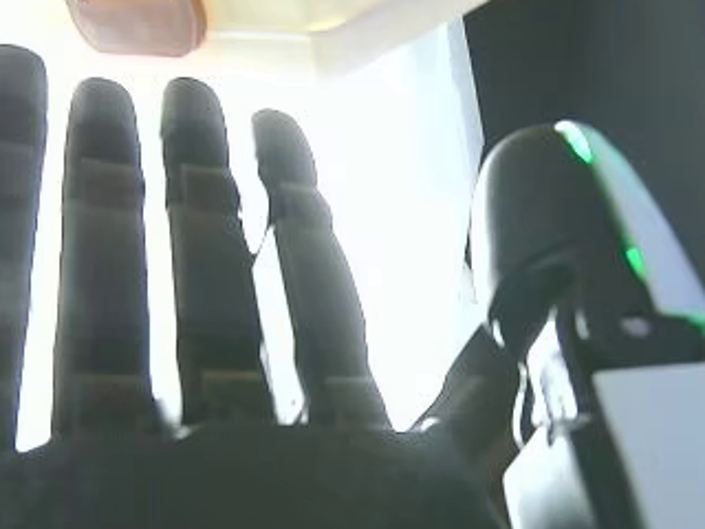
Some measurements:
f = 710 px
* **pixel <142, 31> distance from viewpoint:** 24.8 cm
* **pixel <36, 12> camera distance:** 28.2 cm
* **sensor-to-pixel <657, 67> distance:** 87.1 cm
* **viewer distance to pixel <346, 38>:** 22.2 cm
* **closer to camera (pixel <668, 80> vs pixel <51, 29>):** pixel <51, 29>
